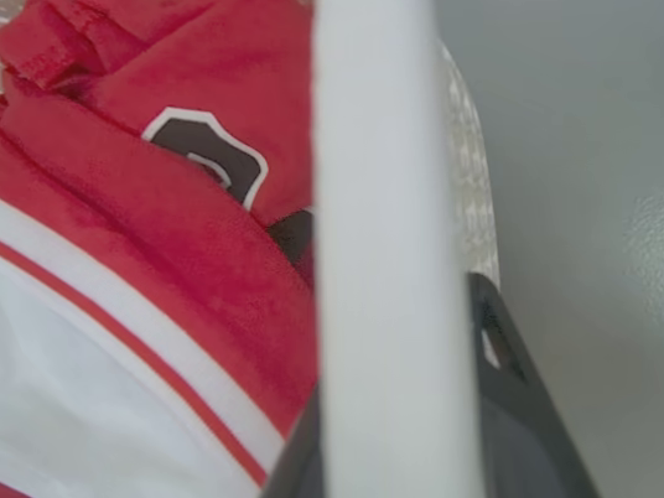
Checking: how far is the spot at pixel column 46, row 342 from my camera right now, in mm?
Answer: 152 millimetres
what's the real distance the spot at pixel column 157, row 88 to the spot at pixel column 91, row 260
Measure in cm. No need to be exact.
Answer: 5 centimetres
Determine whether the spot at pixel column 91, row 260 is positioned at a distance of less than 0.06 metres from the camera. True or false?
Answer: false
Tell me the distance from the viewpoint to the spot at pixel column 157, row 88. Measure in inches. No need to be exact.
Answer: 7 inches
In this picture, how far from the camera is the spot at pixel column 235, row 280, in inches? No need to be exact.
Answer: 6 inches
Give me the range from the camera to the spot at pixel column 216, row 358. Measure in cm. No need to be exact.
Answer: 14 centimetres
